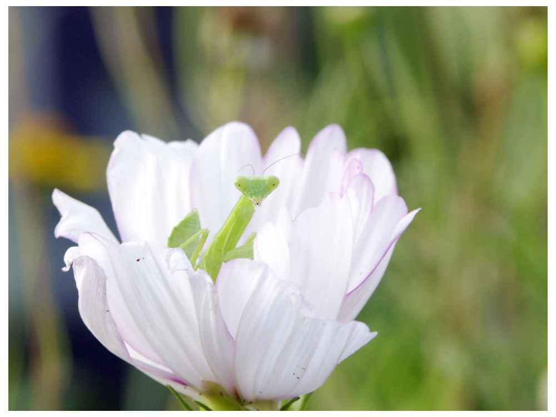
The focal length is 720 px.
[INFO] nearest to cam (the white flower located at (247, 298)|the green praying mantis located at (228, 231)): the white flower
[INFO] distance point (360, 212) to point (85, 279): 4.4 cm
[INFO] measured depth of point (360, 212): 11.7 cm
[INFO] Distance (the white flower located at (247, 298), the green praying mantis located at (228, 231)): 2.6 cm
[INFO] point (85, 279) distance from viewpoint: 10.8 cm
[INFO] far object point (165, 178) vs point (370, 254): point (165, 178)
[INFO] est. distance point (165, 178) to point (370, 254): 4.7 cm
